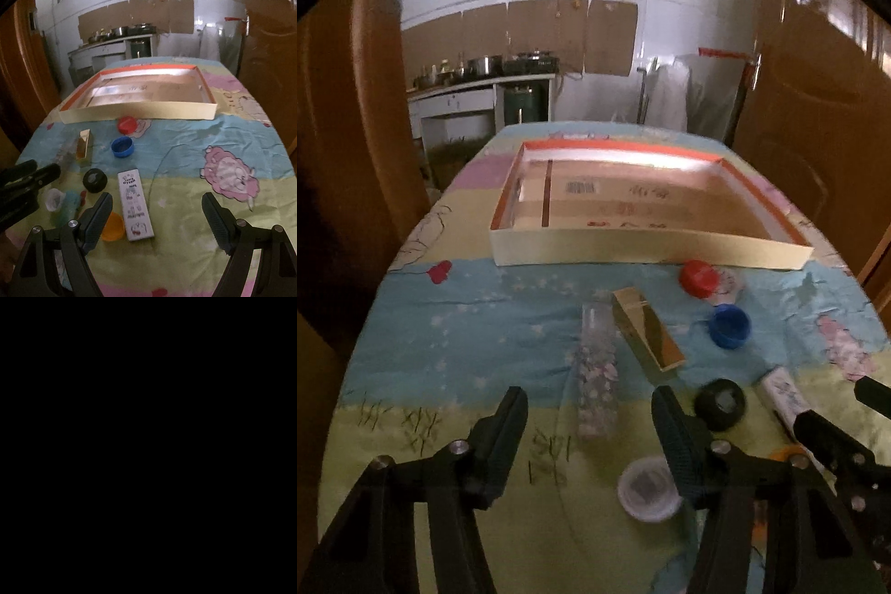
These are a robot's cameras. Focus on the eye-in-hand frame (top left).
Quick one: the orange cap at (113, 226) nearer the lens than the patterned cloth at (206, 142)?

Yep

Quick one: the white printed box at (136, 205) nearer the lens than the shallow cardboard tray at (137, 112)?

Yep

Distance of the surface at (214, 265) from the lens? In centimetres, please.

Estimated at 8.6 centimetres.

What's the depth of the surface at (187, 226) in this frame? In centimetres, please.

Roughly 11.8 centimetres.

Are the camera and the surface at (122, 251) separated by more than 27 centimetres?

Nope

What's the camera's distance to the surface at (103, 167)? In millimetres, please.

179 millimetres from the camera.

